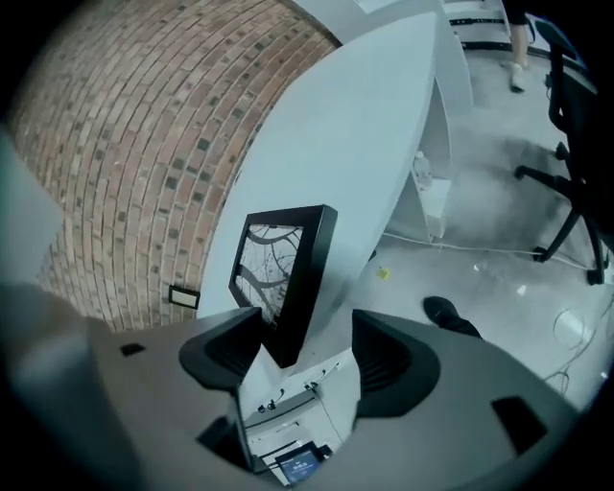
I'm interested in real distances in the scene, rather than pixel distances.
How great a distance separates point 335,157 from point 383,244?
2.452 feet

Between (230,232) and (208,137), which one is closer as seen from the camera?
(230,232)

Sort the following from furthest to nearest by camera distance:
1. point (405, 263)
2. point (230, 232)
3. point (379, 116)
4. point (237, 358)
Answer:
1. point (405, 263)
2. point (230, 232)
3. point (379, 116)
4. point (237, 358)

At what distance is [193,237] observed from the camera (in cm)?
53.0

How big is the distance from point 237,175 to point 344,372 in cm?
115.5

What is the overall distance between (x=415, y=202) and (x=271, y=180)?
0.33m

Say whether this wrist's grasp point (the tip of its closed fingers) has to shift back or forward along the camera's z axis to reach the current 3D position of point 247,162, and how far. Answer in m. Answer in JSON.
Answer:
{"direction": "forward", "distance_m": 0.328}

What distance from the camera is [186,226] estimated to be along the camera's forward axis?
1.640ft

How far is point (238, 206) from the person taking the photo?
332 mm

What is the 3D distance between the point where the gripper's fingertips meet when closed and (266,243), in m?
0.06

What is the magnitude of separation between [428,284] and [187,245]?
108.7 centimetres

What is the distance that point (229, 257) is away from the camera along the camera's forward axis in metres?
0.29

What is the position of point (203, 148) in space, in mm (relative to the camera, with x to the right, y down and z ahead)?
(-383, -356, 430)

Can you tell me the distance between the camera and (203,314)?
0.45m

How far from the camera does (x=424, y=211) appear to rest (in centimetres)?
30.7

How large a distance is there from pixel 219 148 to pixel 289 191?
555 mm

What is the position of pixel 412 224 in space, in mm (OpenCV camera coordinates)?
(380, -59, 443)

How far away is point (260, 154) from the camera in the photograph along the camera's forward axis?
32.3 centimetres

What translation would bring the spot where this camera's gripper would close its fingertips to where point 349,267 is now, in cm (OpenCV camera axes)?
(3.5, -3.7, -2.1)

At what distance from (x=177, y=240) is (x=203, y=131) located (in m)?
0.45

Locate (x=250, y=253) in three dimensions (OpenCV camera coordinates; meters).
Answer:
(-0.051, 0.012, 0.134)

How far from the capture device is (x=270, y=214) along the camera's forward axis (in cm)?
12.7

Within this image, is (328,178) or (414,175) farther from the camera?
(414,175)

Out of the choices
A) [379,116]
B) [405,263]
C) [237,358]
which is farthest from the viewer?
[405,263]

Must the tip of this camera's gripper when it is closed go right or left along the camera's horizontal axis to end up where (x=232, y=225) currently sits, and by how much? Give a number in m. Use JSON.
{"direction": "left", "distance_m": 0.168}

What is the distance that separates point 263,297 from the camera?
10.8 centimetres

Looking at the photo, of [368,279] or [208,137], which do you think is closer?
[208,137]
